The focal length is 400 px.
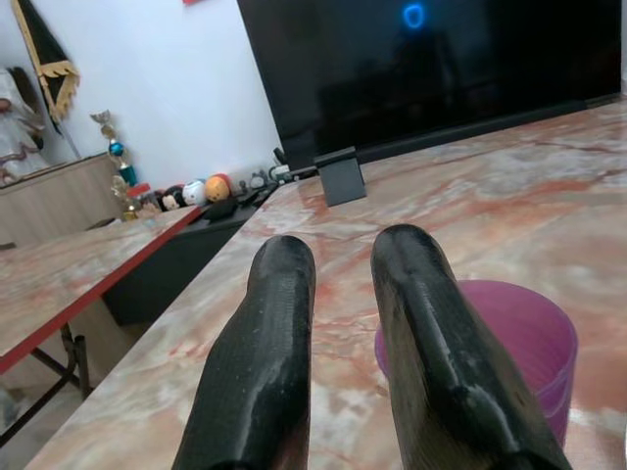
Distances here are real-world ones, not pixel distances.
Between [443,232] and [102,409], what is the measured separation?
14.52 inches

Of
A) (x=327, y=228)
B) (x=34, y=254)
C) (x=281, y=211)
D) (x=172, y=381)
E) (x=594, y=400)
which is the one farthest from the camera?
(x=34, y=254)

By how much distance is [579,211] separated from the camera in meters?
0.394

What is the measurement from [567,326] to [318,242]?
39.1cm

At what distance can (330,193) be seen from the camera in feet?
2.155

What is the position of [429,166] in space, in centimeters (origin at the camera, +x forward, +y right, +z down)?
(69.6, 20.1, -11.9)

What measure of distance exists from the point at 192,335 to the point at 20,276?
68.4cm

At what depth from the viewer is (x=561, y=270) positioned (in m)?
0.316

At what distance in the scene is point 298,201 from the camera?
753 mm

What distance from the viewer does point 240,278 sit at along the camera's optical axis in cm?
50.0

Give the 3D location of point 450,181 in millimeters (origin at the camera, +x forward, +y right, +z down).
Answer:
(595, 203, -80)

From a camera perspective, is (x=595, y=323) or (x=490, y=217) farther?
(x=490, y=217)

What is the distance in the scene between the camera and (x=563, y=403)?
0.142 m

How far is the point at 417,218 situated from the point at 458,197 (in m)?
0.072

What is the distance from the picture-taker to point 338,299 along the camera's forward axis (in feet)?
1.251

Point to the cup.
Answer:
[529, 333]

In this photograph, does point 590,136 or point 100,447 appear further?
point 590,136

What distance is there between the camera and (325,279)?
426 mm
